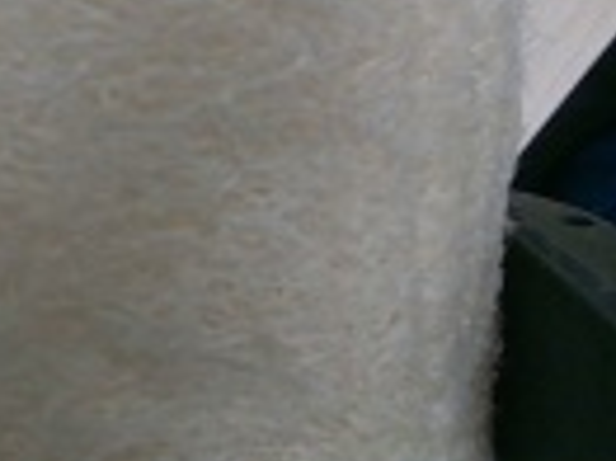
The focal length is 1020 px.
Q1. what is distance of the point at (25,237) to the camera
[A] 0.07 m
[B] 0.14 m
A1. A

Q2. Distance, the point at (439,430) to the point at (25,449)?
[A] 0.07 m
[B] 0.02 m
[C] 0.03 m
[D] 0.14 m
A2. C

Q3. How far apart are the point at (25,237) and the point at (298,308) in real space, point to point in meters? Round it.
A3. 0.02 m

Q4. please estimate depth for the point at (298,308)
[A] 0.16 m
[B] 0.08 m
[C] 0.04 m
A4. B

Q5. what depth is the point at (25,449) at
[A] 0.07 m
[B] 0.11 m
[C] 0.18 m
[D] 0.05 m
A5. A

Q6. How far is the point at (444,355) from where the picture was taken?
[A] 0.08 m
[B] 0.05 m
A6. A

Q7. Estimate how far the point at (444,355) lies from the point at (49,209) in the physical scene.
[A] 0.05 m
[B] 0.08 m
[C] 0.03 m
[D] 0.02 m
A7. C

